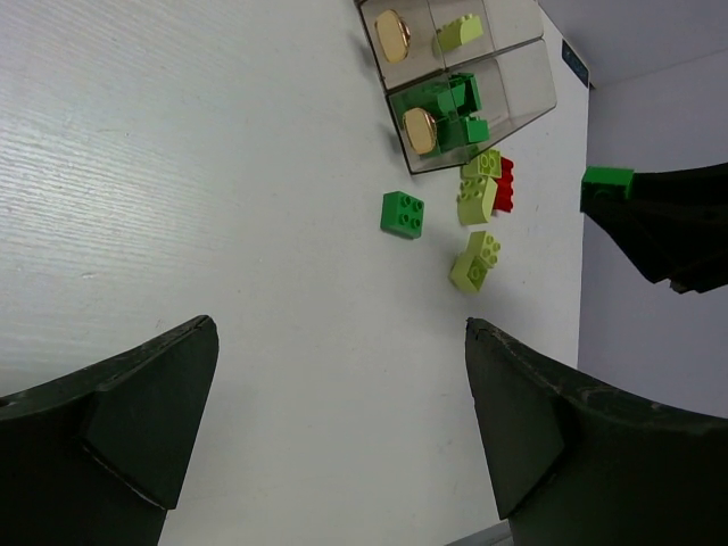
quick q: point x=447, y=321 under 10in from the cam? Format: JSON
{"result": false}
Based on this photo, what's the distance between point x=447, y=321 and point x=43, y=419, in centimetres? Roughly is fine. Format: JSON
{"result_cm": 43}
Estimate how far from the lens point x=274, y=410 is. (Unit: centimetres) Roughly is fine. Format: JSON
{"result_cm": 33}
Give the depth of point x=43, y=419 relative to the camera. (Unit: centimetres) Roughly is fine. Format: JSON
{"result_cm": 7}
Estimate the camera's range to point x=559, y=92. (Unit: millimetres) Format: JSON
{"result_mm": 670}
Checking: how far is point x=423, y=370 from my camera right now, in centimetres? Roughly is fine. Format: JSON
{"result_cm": 44}
